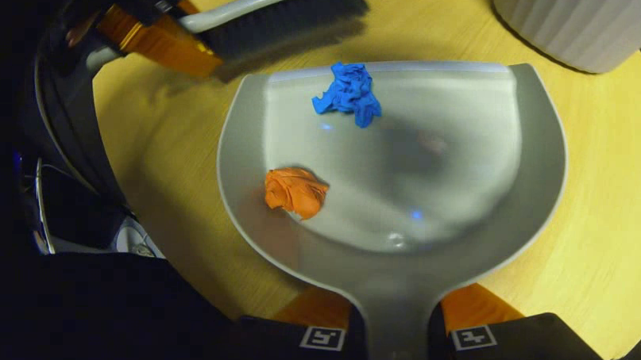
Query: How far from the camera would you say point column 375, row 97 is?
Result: 15.0 cm.
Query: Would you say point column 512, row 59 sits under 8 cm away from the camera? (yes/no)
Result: No.
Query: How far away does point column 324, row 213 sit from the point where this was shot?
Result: 15.2 cm.
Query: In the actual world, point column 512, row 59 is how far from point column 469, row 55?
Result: 4.1 cm.
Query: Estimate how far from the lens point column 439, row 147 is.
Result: 13.7 cm.
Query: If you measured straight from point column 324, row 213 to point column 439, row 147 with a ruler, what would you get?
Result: 8.3 cm.
